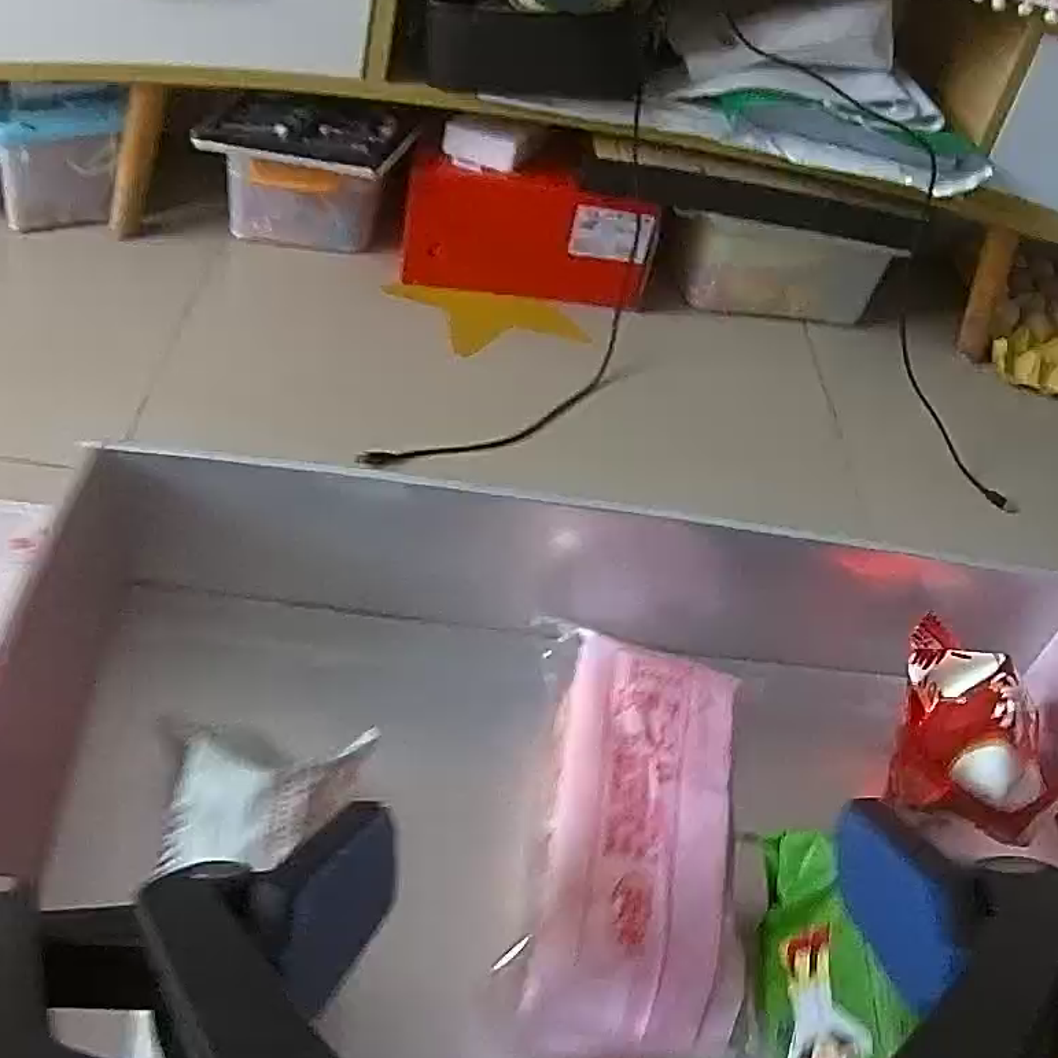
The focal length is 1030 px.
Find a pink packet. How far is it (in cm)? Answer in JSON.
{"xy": [626, 958], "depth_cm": 17.3}
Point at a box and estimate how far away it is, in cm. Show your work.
Location: (527, 233)
Endpoints: (408, 207), (658, 234)
Size in pixels = √((658 − 408)² + (234 − 207)²) = 251 px
Physical size ≈ 22.6 cm
Depth = focal length × physical size / size in pixels = 1030 × 22.6 / 251 = 92.7 cm
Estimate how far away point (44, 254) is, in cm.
84.0
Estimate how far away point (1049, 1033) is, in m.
0.072
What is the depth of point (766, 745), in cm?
24.5
